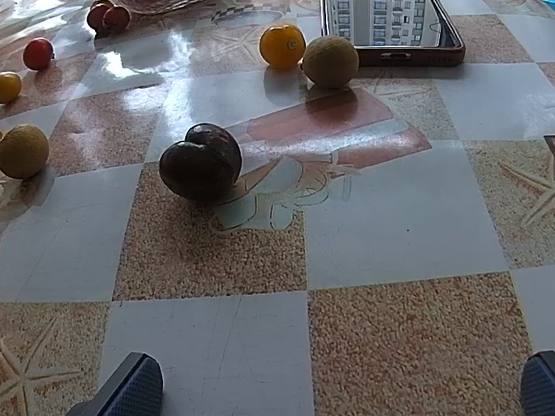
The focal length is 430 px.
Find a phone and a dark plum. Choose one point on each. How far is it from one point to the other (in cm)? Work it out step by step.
Phone: pixel (385, 6), depth: about 23.4 cm
Dark plum: pixel (200, 161), depth: about 13.7 cm
Difference across the image: about 13.8 cm
Depth difference = 23.4 - 13.7 = 9.7 cm
Straight-line distance = sqrt(difference across the image^2 + depth difference^2) = sqrt(13.8^2 + 9.7^2) = 16.9 cm
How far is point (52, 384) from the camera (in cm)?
10.8
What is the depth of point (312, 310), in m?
0.127
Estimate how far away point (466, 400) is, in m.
0.109
